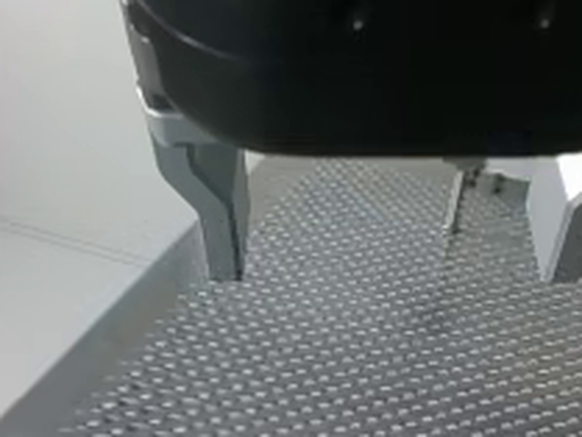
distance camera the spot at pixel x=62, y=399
65.6 centimeters
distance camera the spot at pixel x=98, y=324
73.6 centimeters
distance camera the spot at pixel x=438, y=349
73.9 centimeters
